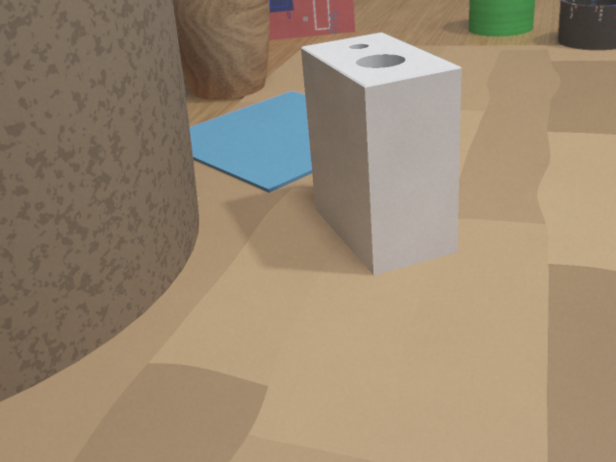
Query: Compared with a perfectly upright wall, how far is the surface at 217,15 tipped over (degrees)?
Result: 3
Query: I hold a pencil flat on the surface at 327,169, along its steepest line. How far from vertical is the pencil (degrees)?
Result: 0
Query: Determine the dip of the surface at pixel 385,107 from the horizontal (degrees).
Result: 90
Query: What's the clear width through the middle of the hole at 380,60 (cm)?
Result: 1.8
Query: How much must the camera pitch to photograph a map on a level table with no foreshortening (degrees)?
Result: 61
